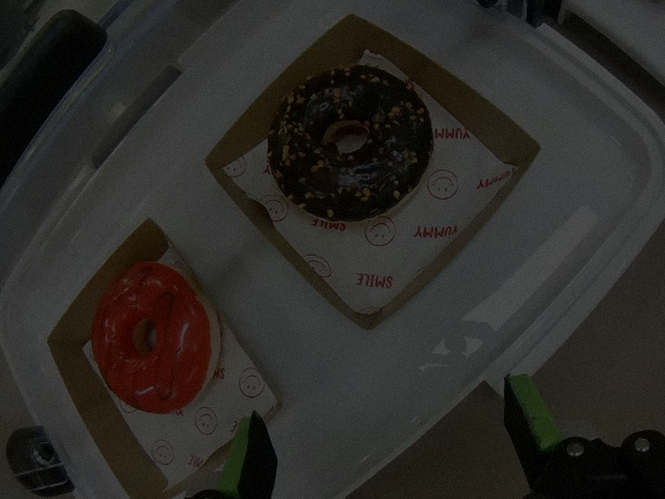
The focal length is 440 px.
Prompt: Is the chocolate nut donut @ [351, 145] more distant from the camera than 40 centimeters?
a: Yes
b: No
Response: b: No

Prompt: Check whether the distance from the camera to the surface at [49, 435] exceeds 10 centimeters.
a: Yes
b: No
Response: a: Yes

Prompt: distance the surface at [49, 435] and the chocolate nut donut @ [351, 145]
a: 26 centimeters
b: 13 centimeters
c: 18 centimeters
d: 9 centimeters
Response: a: 26 centimeters

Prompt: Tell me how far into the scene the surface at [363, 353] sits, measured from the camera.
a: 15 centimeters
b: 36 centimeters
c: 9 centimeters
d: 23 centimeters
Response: d: 23 centimeters

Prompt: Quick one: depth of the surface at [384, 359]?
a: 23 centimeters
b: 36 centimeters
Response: a: 23 centimeters

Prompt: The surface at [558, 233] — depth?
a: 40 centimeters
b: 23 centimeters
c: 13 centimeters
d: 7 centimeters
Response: b: 23 centimeters

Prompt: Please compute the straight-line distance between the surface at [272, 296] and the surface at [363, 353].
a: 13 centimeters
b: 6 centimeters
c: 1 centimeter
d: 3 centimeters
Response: b: 6 centimeters

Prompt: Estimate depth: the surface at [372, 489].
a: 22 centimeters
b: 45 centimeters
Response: a: 22 centimeters

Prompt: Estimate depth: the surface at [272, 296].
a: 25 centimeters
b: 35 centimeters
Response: a: 25 centimeters

